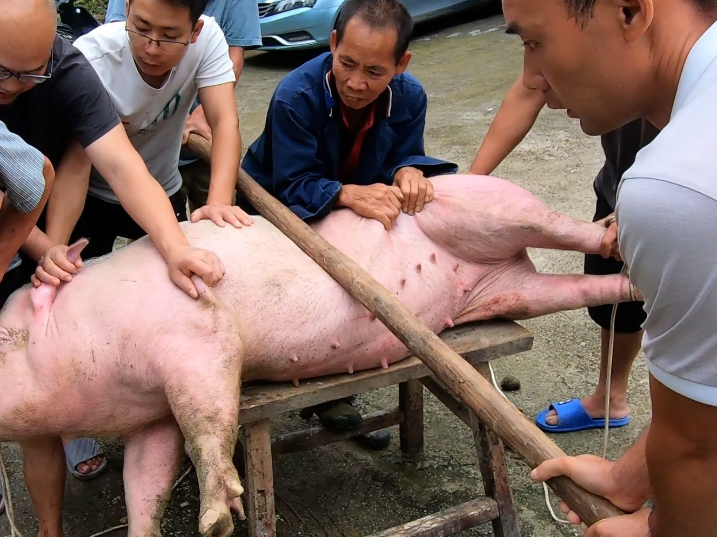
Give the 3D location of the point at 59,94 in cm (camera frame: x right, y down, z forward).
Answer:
(-93, -54, 221)

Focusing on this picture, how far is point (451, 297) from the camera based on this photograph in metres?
2.64

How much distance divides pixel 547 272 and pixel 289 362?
245 cm

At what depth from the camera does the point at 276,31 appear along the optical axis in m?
9.04

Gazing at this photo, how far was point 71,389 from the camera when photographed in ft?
6.64

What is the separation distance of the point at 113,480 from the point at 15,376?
1.11 metres

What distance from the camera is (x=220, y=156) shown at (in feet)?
8.95

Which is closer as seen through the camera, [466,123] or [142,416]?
[142,416]

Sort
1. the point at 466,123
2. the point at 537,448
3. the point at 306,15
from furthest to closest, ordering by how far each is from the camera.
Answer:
the point at 306,15
the point at 466,123
the point at 537,448

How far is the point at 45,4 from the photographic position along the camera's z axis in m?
1.96

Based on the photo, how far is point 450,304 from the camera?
2.64 meters

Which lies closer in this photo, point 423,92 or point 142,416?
point 142,416

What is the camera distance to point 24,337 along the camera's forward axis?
2067 millimetres

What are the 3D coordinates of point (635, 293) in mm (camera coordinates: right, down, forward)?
(918, 85, 2665)

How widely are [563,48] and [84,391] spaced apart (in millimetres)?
1534

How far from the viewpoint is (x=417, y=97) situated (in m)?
2.87

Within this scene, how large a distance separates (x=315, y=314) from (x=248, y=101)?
236 inches

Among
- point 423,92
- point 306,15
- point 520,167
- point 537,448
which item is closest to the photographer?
point 537,448

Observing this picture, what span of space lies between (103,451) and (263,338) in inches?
51.5

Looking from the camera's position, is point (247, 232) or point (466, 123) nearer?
point (247, 232)

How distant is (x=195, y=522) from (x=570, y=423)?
5.22ft

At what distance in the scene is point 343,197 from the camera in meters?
2.66

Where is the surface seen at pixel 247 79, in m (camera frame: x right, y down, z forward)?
(-1.36, -2.30, 8.94)
